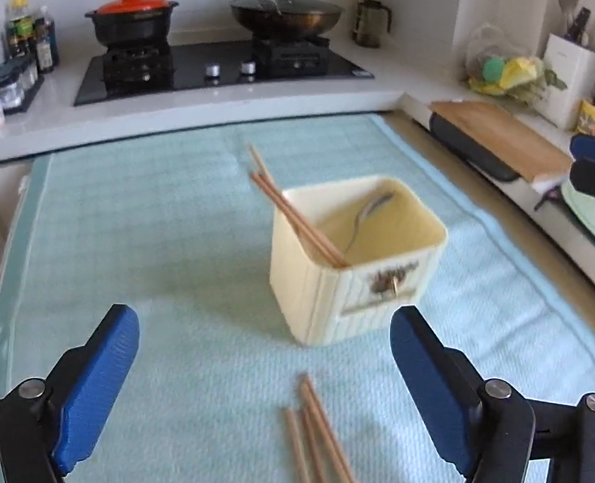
What's the depth of the wooden cutting board at (504, 137) in this frame?
A: 41 in
B: 61 in
C: 18 in
D: 27 in
D
For the orange lid at (132, 4) and pixel (319, 415), whose distance to the camera is larger?
A: the orange lid at (132, 4)
B: pixel (319, 415)
A
Need depth of the hob at (222, 72) from the camera.
A: 34 in
B: 73 in
A
What's the spatial distance between pixel (172, 243) and the hob at (222, 72)?
A: 21 in
B: 37 in
A
Check whether the distance from the camera to pixel (149, 482) is below 5 in.
A: Yes
B: No
B
whats closer to the camera pixel (497, 325) or the lidded wok at (286, 13)
A: the lidded wok at (286, 13)
B: pixel (497, 325)
B
From the camera, how far is pixel (477, 282)?
A: 14 in
B: 20 in
C: 28 in
B
